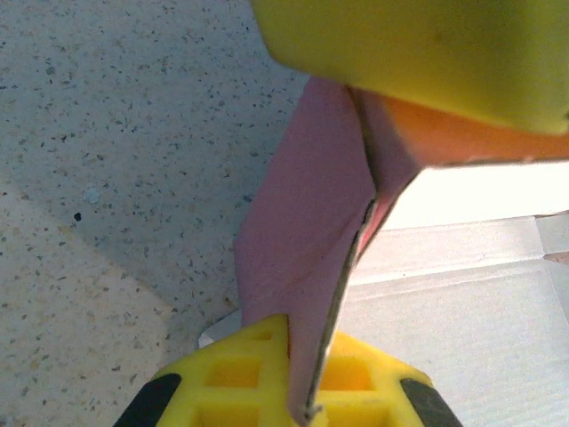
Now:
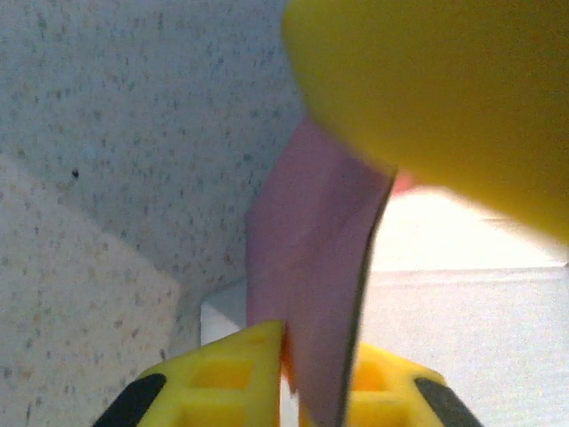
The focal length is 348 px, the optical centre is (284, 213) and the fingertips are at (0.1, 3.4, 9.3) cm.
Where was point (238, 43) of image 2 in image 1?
[238, 87]
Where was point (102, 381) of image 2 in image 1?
[98, 426]
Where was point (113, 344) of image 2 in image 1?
[110, 391]
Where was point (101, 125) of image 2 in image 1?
[105, 169]
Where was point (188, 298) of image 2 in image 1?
[188, 340]
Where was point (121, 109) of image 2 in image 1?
[124, 153]
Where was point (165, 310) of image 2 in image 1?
[164, 353]
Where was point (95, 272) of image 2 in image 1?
[95, 316]
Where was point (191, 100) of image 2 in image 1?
[192, 143]
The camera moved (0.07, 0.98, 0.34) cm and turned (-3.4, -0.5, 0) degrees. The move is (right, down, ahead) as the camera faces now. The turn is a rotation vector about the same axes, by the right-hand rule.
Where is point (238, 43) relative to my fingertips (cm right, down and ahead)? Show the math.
Same point in image 1: (238, 87)
Lens distortion: small
Corrected for the turn = (238, 87) rotated by (3.4, 0.5, 0) degrees = (240, 63)
Parallax in y = 63 - 43 = 20 px
Pixels from centre = 63 - 213 = -150 px
Depth = (focal length * move down - pixels from centre * move ahead) / parallax = (348 * 0.98 - (-150) * 0.34) / 20 = (341.04 - (-51)) / 20 = 392.04 / 20 = 19.6 cm
Right of the camera = (x - centre x) * depth / focal length = (238 - 284) * 19.6 / 348 = -2.6 cm
Down from the camera = (y - centre y) * depth / focal length = (43 - 213) * 19.6 / 348 = -9.6 cm
Offset = (right, down, depth) - fingertips = (-2.6, -9.6, 19.6) - (0.1, 3.4, 9.3) = (-2.7, -13.0, 10.3) cm
Between the fingers? no
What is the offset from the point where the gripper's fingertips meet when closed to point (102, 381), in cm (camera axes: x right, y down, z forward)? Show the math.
Same point in image 1: (98, 426)
Lens distortion: too large to triangulate
Estimated depth ≈ 13.3 cm
Right of the camera ≈ -7.1 cm
Down from the camera ≈ 6.5 cm
Offset = (right, down, depth) - fingertips = (-7.1, 6.5, 13.3) - (0.1, 3.4, 9.3) = (-7.2, 3.1, 4.0) cm
Between the fingers? no
